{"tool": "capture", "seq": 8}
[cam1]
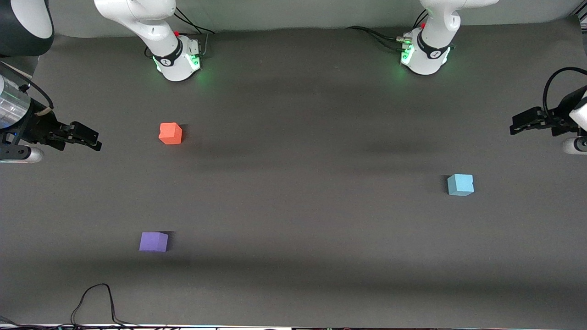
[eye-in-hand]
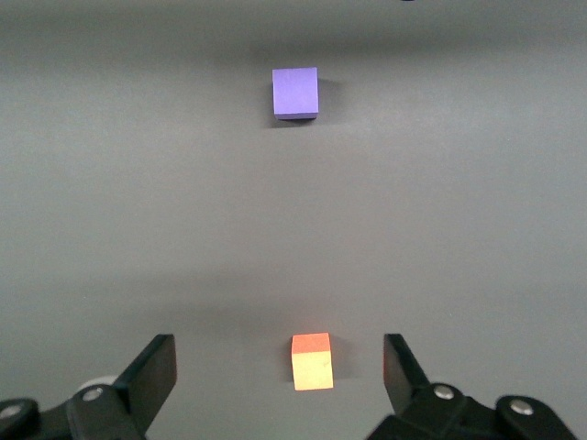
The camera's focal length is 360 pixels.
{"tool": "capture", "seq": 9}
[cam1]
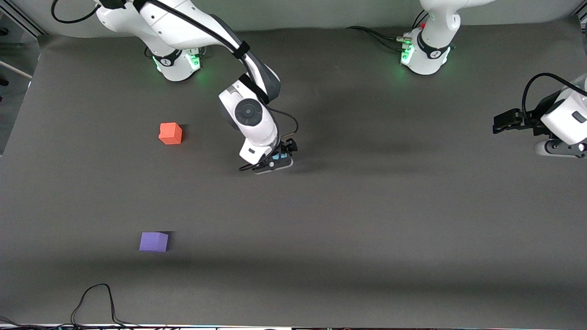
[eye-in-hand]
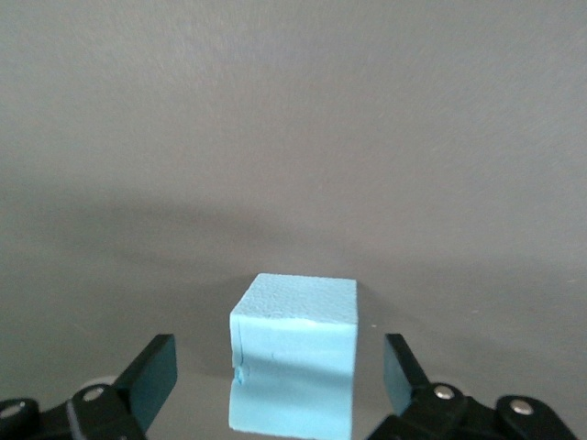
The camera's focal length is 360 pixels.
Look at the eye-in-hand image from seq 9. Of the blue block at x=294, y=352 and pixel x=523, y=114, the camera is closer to the blue block at x=294, y=352.
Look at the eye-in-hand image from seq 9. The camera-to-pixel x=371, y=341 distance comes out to 216 millimetres.
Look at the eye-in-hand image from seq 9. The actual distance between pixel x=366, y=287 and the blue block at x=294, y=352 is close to 74 millimetres.
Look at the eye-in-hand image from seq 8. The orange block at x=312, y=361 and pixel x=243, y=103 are 407 millimetres apart.
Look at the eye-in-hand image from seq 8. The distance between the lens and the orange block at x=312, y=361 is 537 millimetres.
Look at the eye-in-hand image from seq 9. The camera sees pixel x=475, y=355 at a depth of 211 millimetres.
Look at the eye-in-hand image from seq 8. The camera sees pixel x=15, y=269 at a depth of 594 millimetres.
